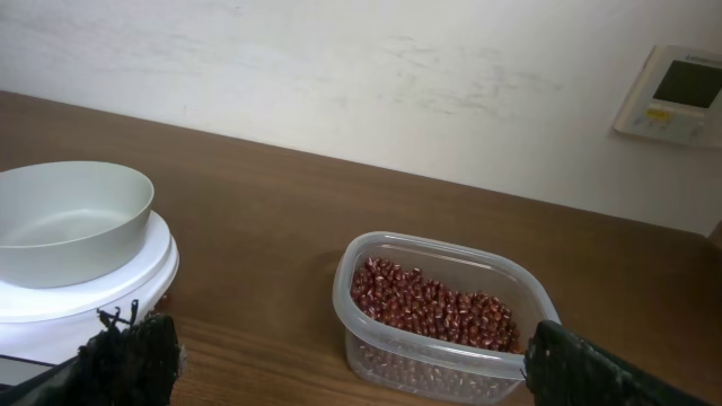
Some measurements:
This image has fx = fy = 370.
The gap between the jaw tips and the white bowl near (73, 203) is about 33.0 cm.
